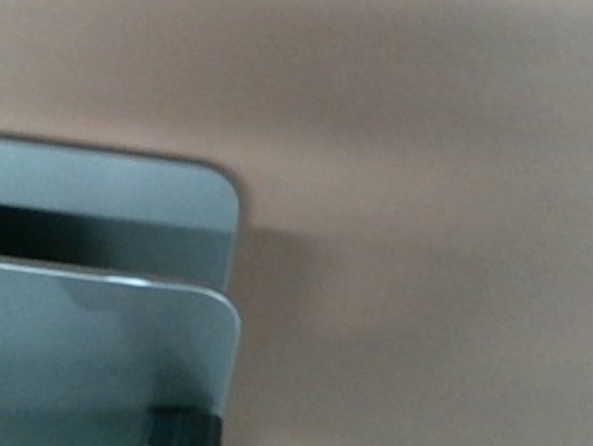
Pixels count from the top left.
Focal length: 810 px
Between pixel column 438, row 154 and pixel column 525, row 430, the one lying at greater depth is pixel column 525, row 430.
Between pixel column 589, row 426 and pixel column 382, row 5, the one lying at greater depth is pixel column 589, row 426.
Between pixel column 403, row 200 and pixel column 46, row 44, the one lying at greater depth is pixel column 403, row 200.
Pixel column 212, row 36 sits 173 millimetres from the camera.
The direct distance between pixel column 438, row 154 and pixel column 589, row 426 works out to 94 millimetres.
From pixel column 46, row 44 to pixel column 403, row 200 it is 90 millimetres.
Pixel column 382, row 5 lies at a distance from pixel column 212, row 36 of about 38 millimetres.
